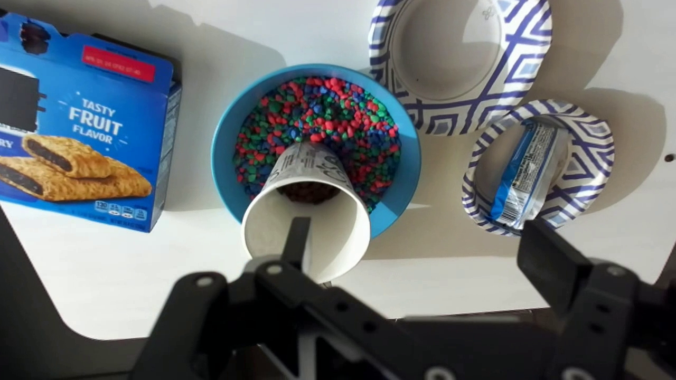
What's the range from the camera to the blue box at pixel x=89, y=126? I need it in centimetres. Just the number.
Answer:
31.9
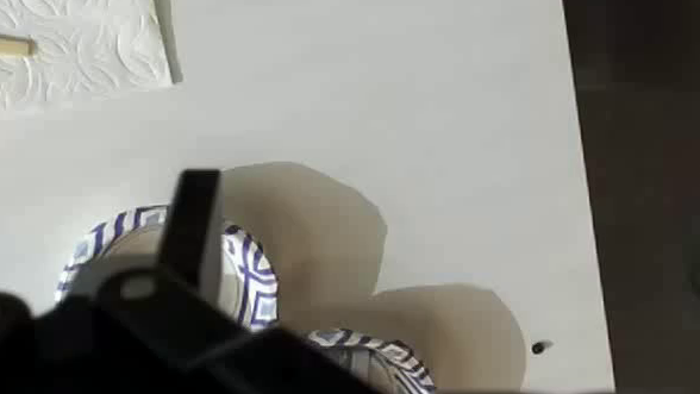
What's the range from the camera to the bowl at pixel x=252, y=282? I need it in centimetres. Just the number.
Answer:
60.4
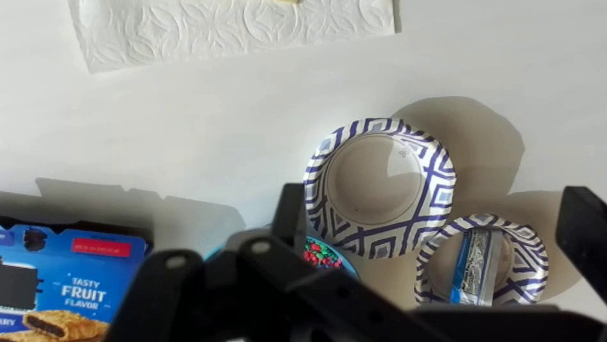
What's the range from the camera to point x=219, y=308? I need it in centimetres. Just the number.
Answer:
11.5
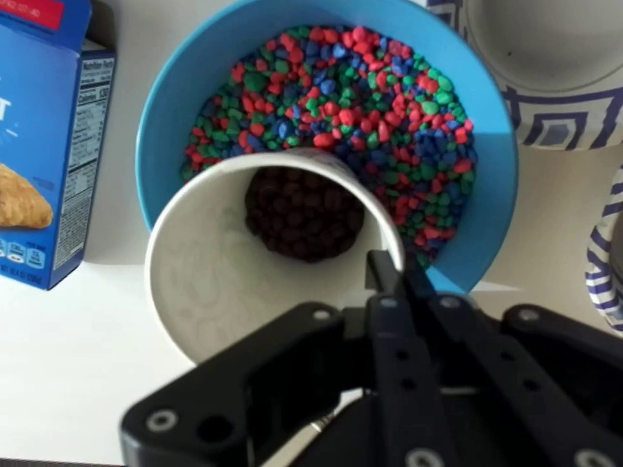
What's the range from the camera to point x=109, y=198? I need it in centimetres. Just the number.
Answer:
30.3
